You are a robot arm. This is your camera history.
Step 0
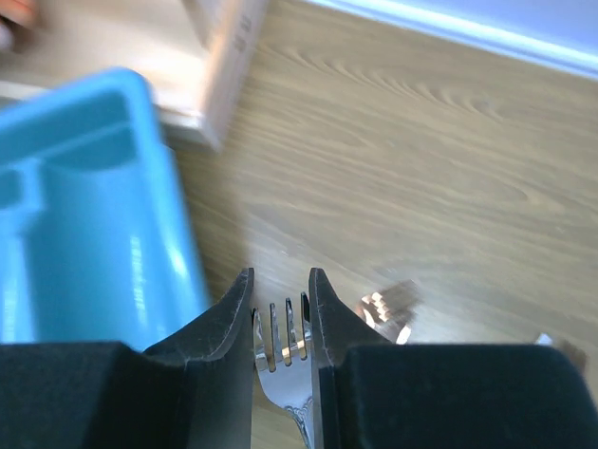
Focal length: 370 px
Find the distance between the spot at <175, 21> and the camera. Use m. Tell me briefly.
It's roughly 0.410 m from the lens.

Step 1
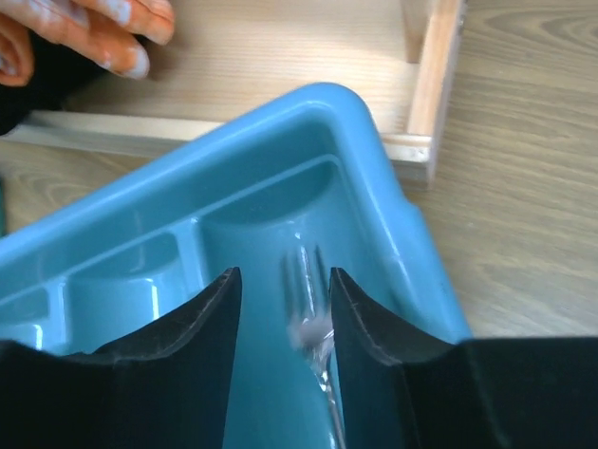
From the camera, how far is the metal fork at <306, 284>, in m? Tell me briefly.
It's roughly 0.253 m from the lens.

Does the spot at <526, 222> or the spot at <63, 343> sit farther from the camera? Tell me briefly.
That's the spot at <63, 343>.

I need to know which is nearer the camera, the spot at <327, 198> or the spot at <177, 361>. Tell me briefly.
The closer one is the spot at <177, 361>.

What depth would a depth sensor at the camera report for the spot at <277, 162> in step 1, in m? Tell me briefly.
About 0.223 m.

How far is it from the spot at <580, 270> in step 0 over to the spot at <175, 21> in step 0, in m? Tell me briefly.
It's about 0.467 m.

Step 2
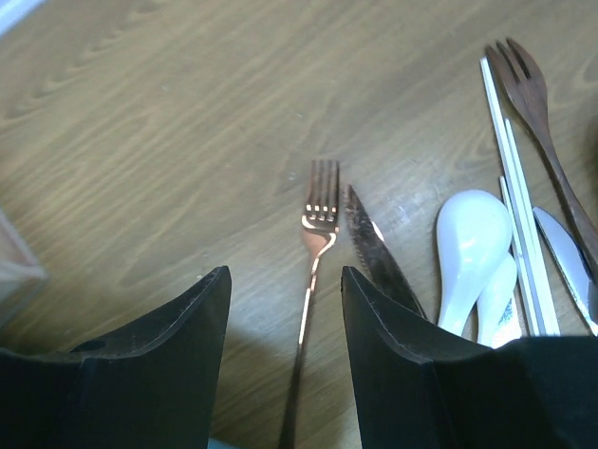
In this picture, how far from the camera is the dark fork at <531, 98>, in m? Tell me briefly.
Depth: 0.235 m.

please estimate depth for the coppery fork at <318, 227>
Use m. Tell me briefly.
About 0.250 m.

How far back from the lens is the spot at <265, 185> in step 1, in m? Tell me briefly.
0.238 m from the camera.

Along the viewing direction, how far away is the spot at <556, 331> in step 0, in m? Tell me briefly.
Roughly 0.296 m from the viewpoint.

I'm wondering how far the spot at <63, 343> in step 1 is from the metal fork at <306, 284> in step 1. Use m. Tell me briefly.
I'd say 0.181 m.

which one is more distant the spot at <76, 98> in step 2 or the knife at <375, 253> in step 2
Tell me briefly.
the spot at <76, 98> in step 2

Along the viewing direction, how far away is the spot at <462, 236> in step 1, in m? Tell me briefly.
Somewhere near 0.238 m.

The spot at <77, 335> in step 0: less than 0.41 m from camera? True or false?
true

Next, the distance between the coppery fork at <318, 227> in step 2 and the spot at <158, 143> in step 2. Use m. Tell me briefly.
About 0.134 m, straight-line.

